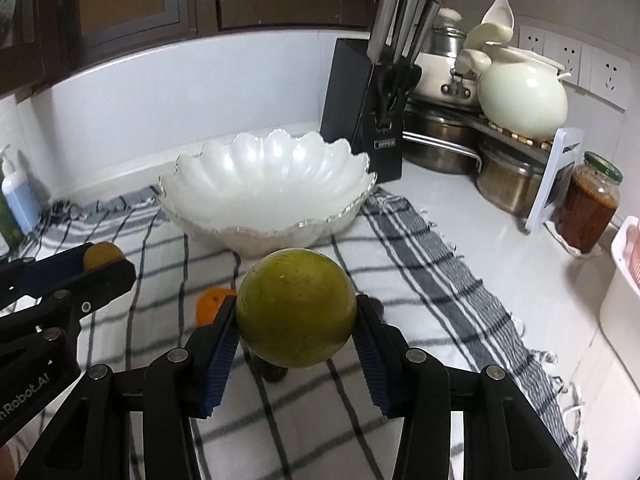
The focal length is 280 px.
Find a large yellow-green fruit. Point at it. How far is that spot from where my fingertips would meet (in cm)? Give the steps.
Where the fingertips would meet: pixel (298, 302), depth ≈ 12.9 cm
Large yellow-green fruit: pixel (295, 307), depth ≈ 9.3 cm
Ahead = object depth − fingertip depth = 9.3 − 12.9 = -3.6 cm
Right of the fingertips ≈ -0.1 cm
Down from the fingertips ≈ -0.9 cm
Straight-line distance = √(ahead² + right² + down²) = √((-3.6)² + (-0.1)² + (-0.9)²) = 3.7 cm
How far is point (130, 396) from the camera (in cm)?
6.1
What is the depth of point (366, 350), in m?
0.09
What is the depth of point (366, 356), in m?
0.09
